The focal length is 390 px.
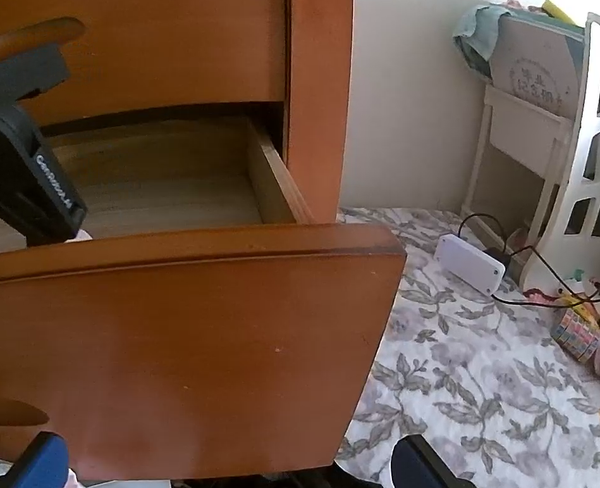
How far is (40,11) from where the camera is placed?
193 mm

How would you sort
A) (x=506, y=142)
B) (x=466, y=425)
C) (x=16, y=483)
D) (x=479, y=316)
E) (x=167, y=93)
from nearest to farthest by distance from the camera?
(x=16, y=483), (x=167, y=93), (x=466, y=425), (x=479, y=316), (x=506, y=142)

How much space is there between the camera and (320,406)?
0.156 metres

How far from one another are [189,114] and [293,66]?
155mm

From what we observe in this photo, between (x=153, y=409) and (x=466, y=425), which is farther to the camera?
(x=466, y=425)

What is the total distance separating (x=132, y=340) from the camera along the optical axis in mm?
116

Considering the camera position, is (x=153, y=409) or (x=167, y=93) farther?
(x=167, y=93)

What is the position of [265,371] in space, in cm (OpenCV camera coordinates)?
(-1.2, 4.6, 13.7)

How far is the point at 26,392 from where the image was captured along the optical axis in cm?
11.9

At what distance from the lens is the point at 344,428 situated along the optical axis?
17.2 cm

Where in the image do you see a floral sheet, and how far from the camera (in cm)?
(473, 381), 40.6 cm

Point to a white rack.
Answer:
(599,173)

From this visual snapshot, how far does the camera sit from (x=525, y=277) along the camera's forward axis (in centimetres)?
57.0

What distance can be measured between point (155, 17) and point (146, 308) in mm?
217

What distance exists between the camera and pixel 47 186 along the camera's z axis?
13.3cm

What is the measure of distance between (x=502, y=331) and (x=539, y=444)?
6.99 inches

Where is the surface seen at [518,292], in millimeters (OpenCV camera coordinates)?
(364, 60, 568)

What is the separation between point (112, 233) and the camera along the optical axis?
295 millimetres

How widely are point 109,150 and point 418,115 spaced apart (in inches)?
21.82
